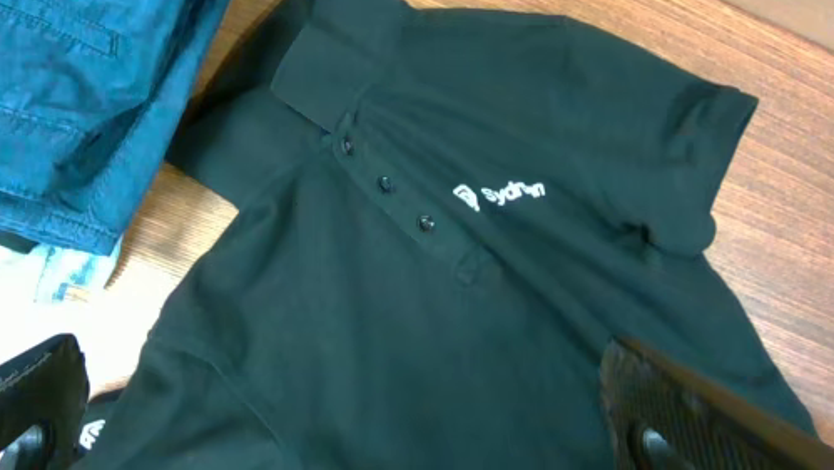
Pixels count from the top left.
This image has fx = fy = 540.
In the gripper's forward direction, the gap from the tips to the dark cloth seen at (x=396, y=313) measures 22 cm.
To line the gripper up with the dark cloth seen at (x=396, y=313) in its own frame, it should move 3 cm right and 18 cm down.
